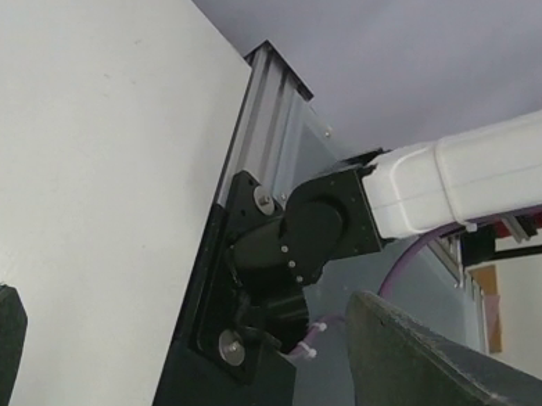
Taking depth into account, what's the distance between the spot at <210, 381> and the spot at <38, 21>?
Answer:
Around 11.9 inches, point to point.
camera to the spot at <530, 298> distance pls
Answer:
The depth is 103.8 inches.
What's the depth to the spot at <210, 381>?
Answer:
Roughly 17.7 inches from the viewpoint.
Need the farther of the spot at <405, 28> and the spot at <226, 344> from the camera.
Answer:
The spot at <405, 28>, I'd say.
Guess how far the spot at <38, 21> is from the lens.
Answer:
The camera is 17.4 inches from the spot at <38, 21>.
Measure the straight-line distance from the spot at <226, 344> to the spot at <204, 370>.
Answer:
My estimate is 1.3 inches.
